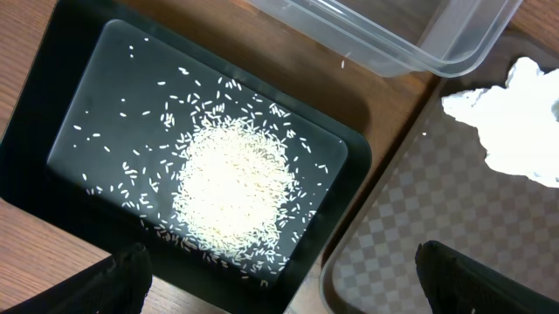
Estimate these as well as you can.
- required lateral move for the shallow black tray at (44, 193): left
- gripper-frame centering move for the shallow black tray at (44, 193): left by 22 cm, down by 7 cm
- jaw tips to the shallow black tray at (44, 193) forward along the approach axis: 14 cm
